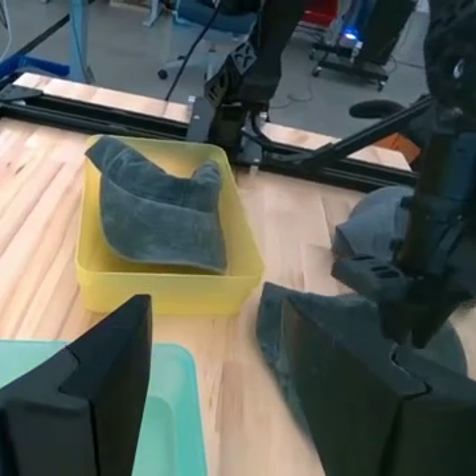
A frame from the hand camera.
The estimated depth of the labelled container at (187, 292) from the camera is 0.43 metres.
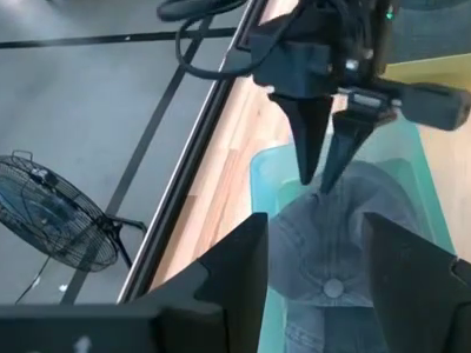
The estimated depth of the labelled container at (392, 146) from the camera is 0.46 metres.
